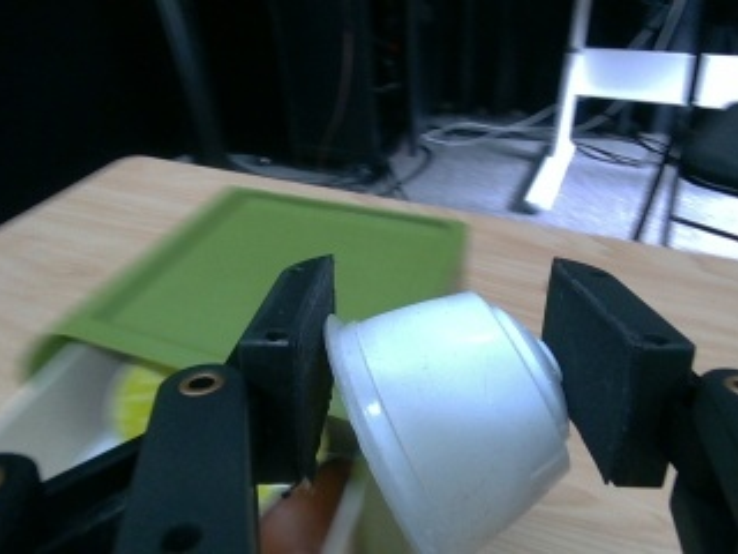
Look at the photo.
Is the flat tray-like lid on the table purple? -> No, it's green.
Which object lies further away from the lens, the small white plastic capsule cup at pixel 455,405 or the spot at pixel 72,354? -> The spot at pixel 72,354.
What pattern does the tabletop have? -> The tabletop has a light wood-grain pattern.
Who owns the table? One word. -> Unknown
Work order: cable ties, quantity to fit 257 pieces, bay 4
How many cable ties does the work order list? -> 257 pieces
